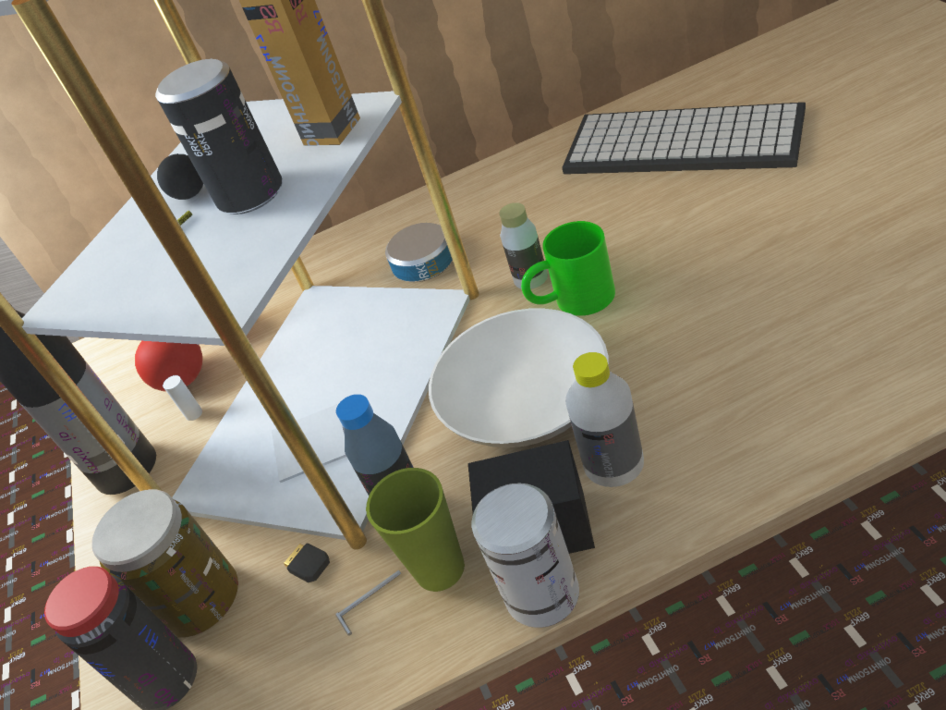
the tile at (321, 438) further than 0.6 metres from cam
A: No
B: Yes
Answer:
B: Yes
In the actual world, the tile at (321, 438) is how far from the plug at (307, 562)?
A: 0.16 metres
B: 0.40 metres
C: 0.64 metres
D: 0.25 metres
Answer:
A: 0.16 metres
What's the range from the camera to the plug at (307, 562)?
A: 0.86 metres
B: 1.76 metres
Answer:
A: 0.86 metres
